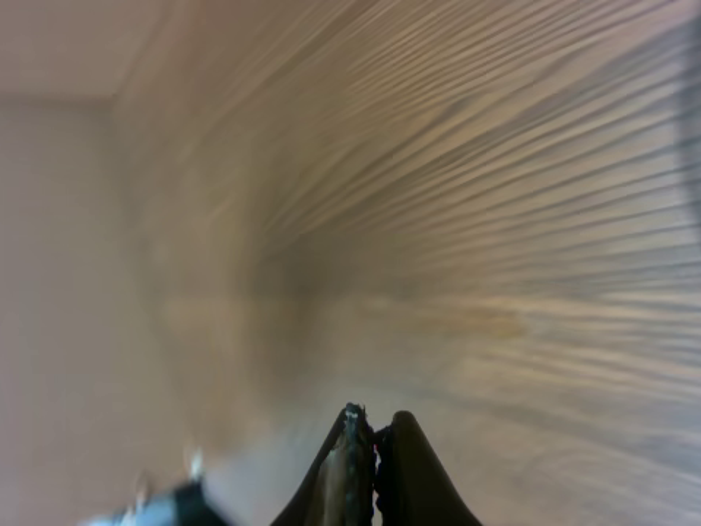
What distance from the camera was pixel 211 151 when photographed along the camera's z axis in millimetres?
576

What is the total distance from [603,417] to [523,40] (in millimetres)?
202

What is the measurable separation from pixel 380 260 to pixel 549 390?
6.08 inches

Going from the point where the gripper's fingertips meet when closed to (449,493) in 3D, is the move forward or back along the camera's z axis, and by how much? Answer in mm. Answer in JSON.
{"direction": "back", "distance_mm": 33}

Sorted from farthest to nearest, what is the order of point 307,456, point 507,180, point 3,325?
point 3,325
point 307,456
point 507,180

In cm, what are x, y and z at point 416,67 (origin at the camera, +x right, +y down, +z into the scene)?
(4.2, -12.2, 29.3)

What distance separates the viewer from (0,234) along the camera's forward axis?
2.808 feet

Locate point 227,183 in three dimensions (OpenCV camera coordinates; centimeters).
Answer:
(-14.0, -9.2, 55.8)

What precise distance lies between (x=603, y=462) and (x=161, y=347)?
0.900m

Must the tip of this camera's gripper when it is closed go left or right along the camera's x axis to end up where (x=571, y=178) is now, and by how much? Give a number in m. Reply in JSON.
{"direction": "right", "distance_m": 0.103}

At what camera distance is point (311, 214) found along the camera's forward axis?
42.8cm

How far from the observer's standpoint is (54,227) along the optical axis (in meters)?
0.902

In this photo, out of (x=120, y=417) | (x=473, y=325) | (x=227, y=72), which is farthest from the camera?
(x=120, y=417)

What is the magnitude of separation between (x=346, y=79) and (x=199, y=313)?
51.2 cm

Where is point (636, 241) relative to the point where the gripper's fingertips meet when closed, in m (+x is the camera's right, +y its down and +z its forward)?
(0.126, -0.044, 0.115)

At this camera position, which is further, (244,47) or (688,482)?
(244,47)

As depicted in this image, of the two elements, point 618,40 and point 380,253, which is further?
point 380,253

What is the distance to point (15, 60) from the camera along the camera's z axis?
0.685 metres

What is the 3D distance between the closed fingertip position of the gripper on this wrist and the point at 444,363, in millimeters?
247

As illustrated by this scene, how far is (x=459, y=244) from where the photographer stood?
0.975 feet

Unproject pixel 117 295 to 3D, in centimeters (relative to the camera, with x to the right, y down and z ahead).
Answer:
(-44.7, 6.3, 95.1)

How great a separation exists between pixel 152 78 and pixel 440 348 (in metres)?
0.580

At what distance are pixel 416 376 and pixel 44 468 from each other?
2.624ft

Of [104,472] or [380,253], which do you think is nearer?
[380,253]

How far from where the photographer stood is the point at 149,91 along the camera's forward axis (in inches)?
27.69

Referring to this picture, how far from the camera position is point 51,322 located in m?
0.885

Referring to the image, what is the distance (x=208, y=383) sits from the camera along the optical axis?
31.28 inches
